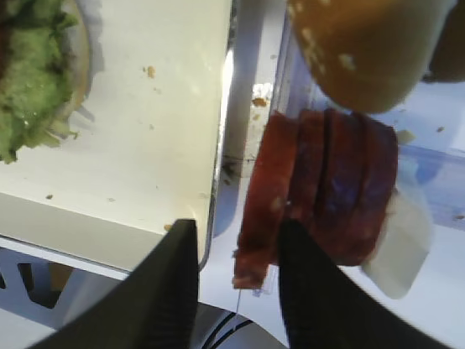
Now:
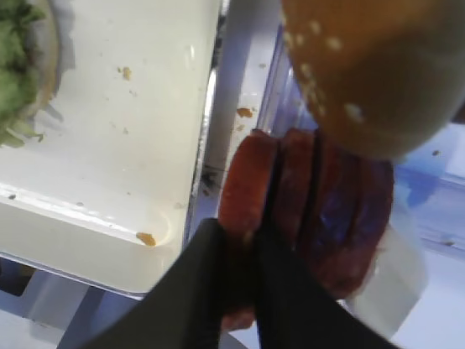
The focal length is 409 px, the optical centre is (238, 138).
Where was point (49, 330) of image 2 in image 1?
hidden
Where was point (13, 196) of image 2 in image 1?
[50, 196]
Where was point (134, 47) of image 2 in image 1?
[157, 47]
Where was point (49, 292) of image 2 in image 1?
[80, 304]
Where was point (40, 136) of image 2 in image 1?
[75, 134]
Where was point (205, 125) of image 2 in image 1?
[223, 110]
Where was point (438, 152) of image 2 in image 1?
[442, 128]
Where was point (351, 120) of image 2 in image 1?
[346, 70]
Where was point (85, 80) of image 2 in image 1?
[113, 81]
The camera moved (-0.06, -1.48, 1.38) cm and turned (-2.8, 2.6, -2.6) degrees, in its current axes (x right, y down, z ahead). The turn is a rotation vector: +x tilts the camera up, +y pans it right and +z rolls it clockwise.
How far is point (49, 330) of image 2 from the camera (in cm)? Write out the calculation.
Same point in image 1: hidden, so can't triangulate
Depth by eye ≈ 48.7 cm
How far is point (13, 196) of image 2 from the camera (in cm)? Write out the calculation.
Same point in image 1: (50, 196)
Lens distortion: small
Corrected for the turn = (50, 196) rotated by (2.8, -2.6, 2.6) degrees = (26, 168)
Shift in y = 168 − 196 = -28 px
Pixels from centre = 168 − 138 = 30 px
Depth = (focal length × move down − pixels from centre × move ahead) / shift = (409 × (-1.48) − 30 × 1.38) / (-28) = (-605.32 − 41.4) / (-28) = -646.72 / (-28) = 23.1 cm
